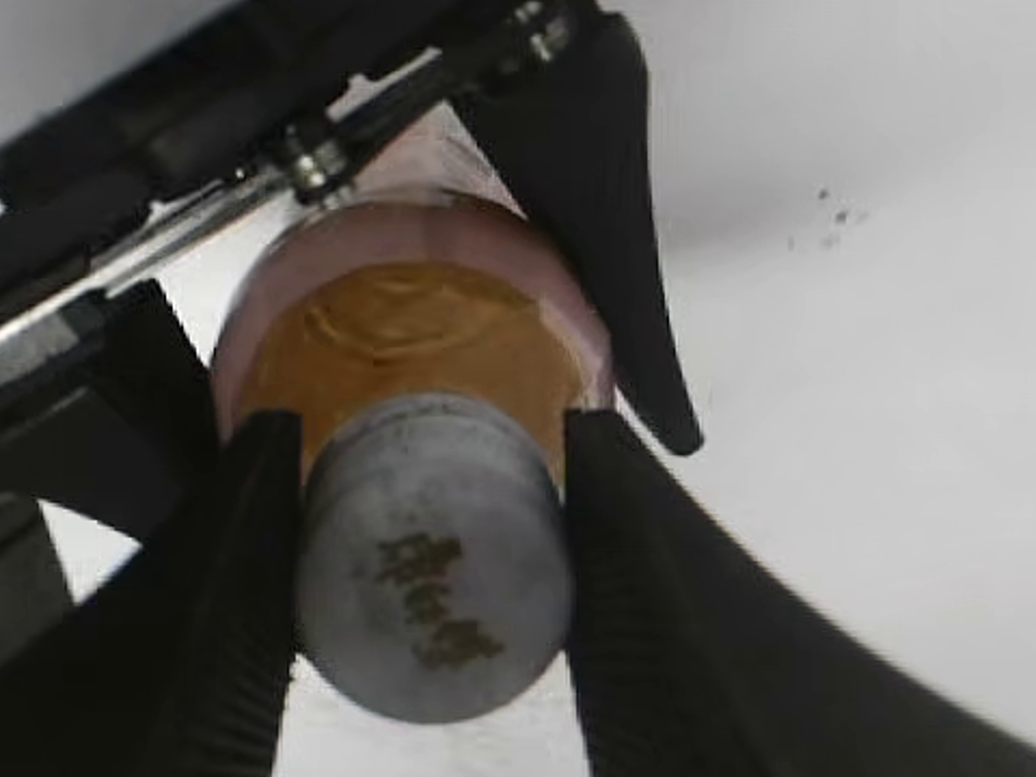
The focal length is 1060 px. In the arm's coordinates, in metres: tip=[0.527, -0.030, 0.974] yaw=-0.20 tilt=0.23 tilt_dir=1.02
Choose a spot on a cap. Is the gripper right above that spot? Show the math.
Cap: at (426, 592)
Spot straight below the gripper: (436, 495)
Gap right in the image ≈ -0.003 m
Gap up in the image ≈ 0.001 m
Image right, in the arm's axes = (cos(yaw), sin(yaw)) = (cos(-0.20), sin(-0.20)) = (0.980, -0.199)
Image up, in the arm's axes = (-sin(yaw), cos(yaw)) = (0.199, 0.980)
Move = gap right * image right + gap up * image up = -0.003 * (0.980, -0.199) + 0.001 * (0.199, 0.980) = (-0.003, 0.002) m
Target = tip + move = (0.527, -0.030) + (-0.003, 0.002) = (0.524, -0.028) m
Length of the move = sqrt((-0.003)^2 + 0.002^2) = 0.004 m
Lined up (within 0.02 m)? 0.004 < 0.02, so yes
